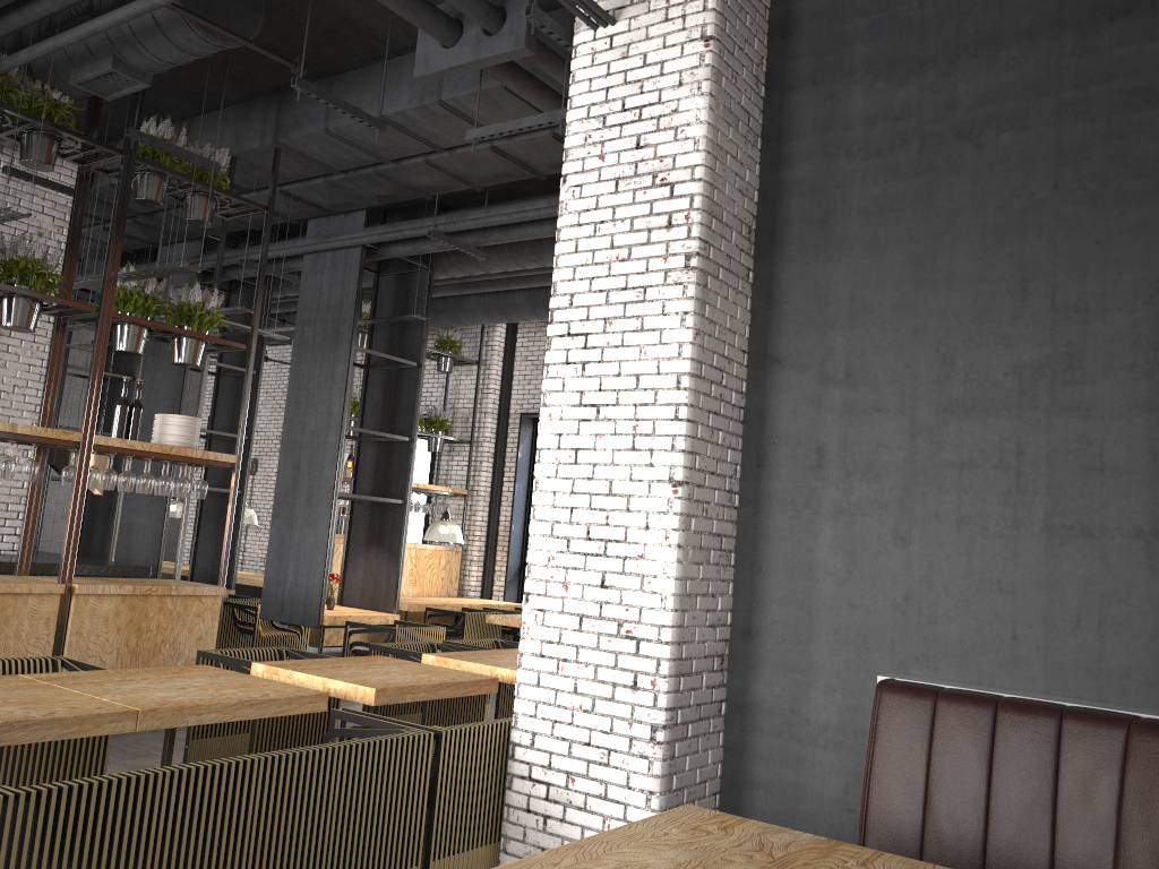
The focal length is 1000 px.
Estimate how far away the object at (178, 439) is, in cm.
759.5
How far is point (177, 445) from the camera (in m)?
7.572
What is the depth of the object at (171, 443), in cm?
759.1
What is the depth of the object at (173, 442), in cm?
759.3
